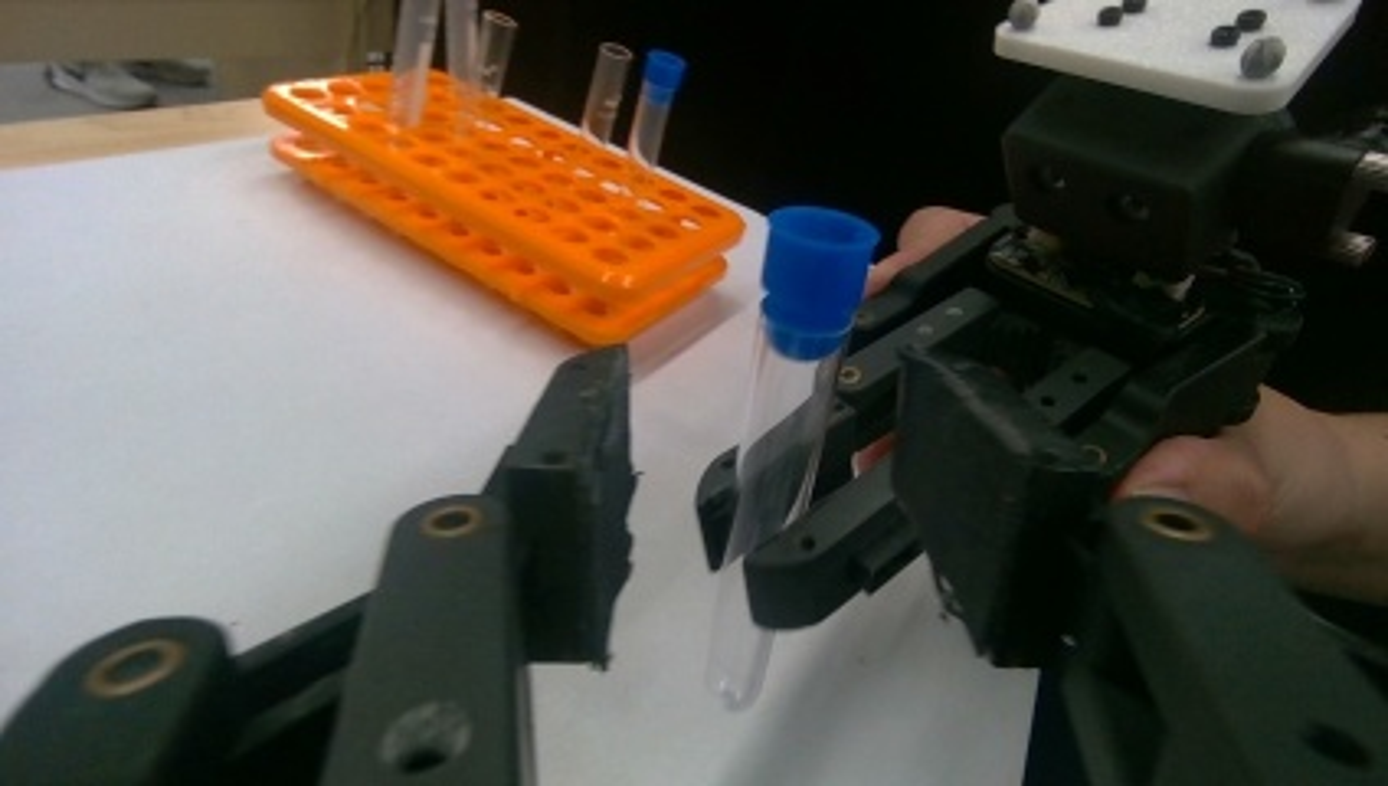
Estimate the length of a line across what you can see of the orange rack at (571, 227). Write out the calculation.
Real size ~ 24.8 cm
Edge pixels: (279, 86), (695, 294)
Size in pixels = sqrt((695 - 279)**2 + (294 - 86)**2) = 465 px
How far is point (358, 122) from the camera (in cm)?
36.4
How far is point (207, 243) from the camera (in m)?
0.33
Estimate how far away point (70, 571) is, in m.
0.19
